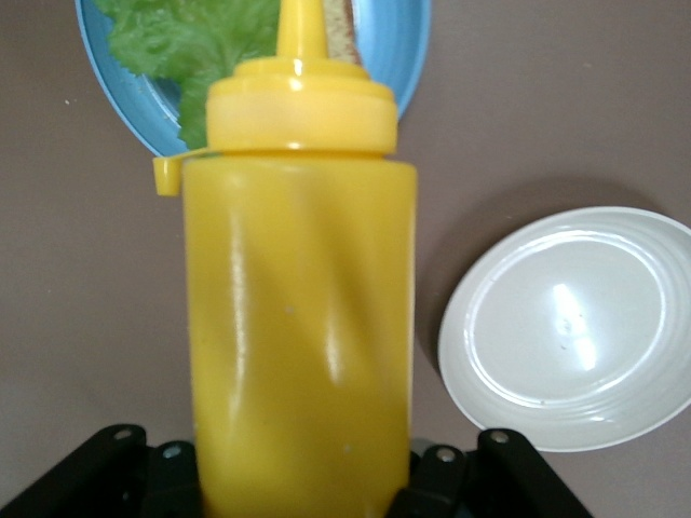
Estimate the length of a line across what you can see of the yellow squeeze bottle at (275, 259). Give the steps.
Real size ≈ 4.6 cm
Edges: (186, 259), (412, 259)
Size in the image = 412 - 186 = 226 px
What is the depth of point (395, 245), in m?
0.084
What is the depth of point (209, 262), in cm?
7.8
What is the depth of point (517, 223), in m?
0.290
